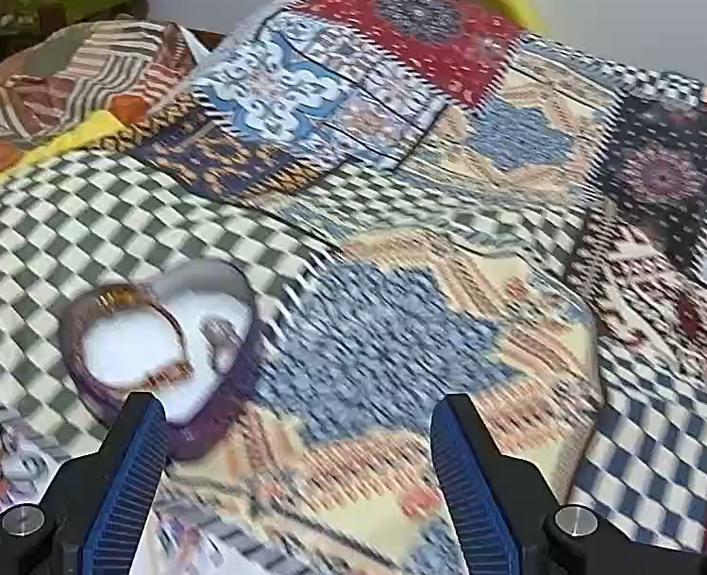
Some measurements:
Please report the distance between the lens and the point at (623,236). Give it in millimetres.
432mm.

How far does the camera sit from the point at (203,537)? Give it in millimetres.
200mm.

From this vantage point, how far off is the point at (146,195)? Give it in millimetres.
355mm.

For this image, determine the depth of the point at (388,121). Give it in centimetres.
55.5cm.

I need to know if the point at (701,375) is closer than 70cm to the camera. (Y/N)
Y.

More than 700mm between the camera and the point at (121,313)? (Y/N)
N.

